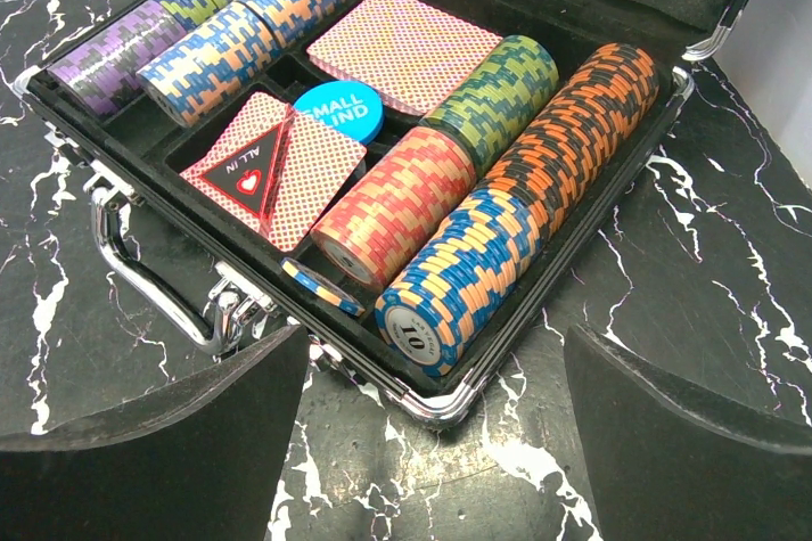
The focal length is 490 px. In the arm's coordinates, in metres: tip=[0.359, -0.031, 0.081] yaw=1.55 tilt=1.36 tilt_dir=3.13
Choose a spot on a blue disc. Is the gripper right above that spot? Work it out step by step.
Blue disc: pixel (344, 103)
Spot straight below the gripper: (442, 374)
Error right in the picture ≈ -0.051 m
Error up in the picture ≈ 0.147 m
Picture right, in the arm's axes = (cos(yaw), sin(yaw)) = (cos(1.55), sin(1.55)) = (0.021, 1.000)
Picture up, in the arm's axes = (-sin(yaw), cos(yaw)) = (-1.000, 0.021)
Move = error right · picture right + error up · picture up = -0.051 · (0.021, 1.000) + 0.147 · (-1.000, 0.021) = (-0.148, -0.048) m
Target = tip + move = (0.359, -0.031) + (-0.148, -0.048) = (0.211, -0.079) m
Distance to move = √((-0.148)² + (-0.048)²) = 0.156 m
Lined up (within 0.02 m)? 0.156 ≥ 0.02, so no
